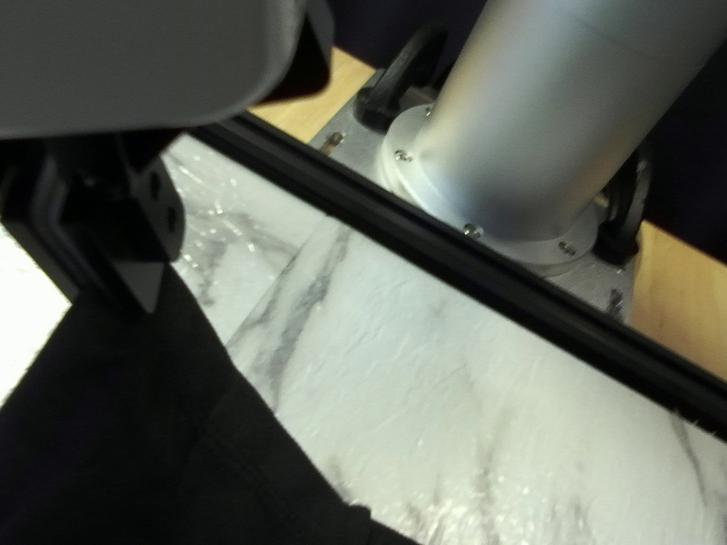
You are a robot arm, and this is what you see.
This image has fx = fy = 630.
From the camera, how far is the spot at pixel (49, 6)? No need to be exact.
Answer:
6 cm.
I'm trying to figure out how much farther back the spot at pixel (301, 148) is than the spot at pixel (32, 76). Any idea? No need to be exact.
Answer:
22 cm.
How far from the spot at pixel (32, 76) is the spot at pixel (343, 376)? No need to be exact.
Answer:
18 cm.
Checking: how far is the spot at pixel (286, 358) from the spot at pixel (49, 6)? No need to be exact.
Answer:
18 cm.
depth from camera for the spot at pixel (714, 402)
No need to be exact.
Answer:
28 cm.
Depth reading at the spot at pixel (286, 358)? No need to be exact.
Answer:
23 cm.
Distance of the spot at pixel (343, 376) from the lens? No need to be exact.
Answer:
23 cm.
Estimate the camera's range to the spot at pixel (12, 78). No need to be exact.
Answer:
7 cm.
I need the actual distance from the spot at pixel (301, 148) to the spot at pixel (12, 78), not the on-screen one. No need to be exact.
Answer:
23 cm.
